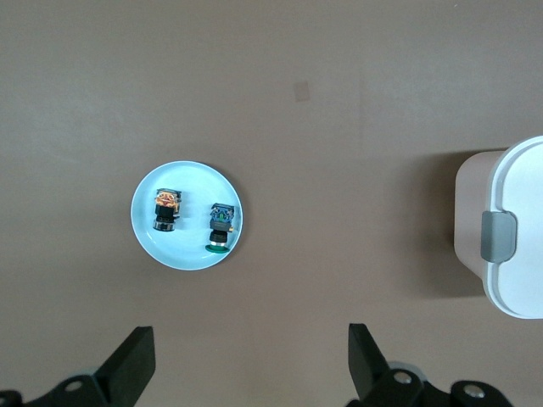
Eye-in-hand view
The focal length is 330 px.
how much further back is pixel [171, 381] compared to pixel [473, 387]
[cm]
52cm.
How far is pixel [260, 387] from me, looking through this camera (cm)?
62cm.
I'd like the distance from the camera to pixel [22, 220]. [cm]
56cm.
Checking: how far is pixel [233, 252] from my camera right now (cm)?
57cm.
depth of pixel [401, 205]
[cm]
55cm.
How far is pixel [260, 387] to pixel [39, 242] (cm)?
48cm.
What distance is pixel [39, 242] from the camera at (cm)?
57cm.
